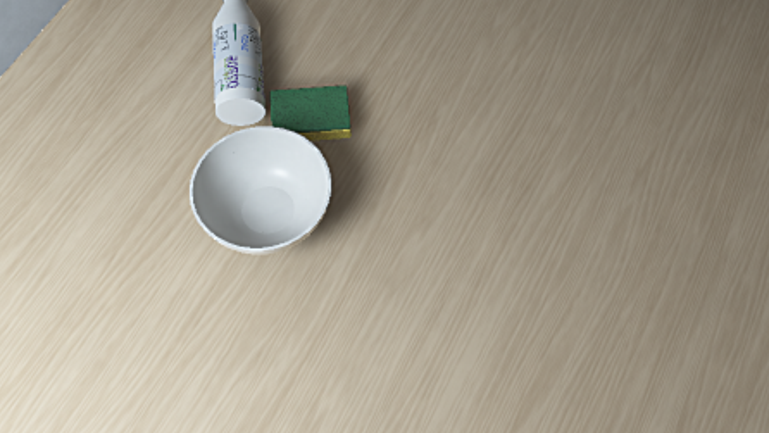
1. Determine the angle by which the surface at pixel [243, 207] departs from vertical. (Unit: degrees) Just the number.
85
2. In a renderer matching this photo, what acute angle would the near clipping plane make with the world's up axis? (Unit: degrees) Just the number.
64
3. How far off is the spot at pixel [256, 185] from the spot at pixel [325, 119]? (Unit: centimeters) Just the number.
11.0
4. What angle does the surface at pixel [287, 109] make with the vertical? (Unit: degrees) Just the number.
90
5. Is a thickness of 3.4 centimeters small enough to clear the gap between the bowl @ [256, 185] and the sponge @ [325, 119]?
No
